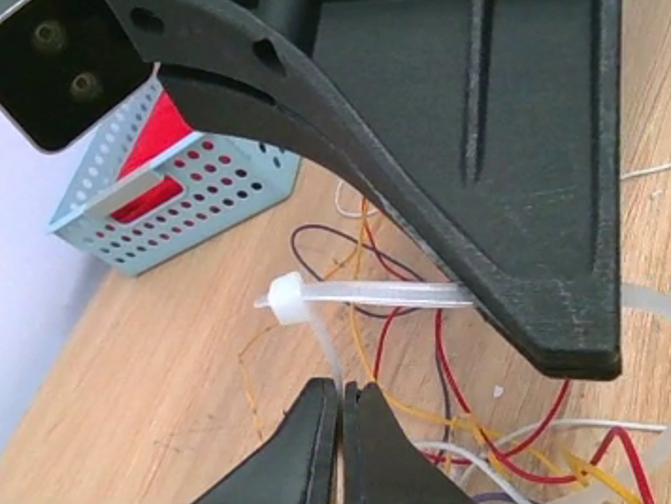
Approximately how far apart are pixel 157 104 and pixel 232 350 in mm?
307

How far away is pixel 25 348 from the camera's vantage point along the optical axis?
66.8cm

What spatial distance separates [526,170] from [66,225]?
20.45 inches

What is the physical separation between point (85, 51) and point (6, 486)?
47.9 cm

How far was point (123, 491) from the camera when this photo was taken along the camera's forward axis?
1.454 ft

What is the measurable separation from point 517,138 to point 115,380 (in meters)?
0.477

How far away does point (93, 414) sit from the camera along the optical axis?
535 millimetres

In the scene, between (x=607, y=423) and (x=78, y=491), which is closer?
(x=607, y=423)

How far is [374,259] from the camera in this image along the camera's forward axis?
419mm

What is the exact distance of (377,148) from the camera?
13.0 cm

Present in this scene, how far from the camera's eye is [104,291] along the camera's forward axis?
0.665 meters

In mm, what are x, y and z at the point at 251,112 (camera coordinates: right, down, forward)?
(-19, -31, 169)

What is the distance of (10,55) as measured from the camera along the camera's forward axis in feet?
0.572

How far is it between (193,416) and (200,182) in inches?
6.77

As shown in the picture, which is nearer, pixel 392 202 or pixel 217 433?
pixel 392 202

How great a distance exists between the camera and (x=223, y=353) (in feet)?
1.528

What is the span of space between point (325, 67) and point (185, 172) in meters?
0.396

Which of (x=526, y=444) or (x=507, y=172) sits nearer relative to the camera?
(x=507, y=172)

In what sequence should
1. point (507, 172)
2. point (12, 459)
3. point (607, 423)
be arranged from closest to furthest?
point (507, 172)
point (607, 423)
point (12, 459)

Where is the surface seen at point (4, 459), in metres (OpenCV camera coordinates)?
(-0.272, 0.170, 0.592)

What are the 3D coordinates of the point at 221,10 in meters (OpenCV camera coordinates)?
(-0.021, -0.045, 0.141)

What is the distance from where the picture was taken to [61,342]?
69.3 cm

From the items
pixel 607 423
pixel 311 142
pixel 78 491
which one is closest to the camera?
pixel 311 142
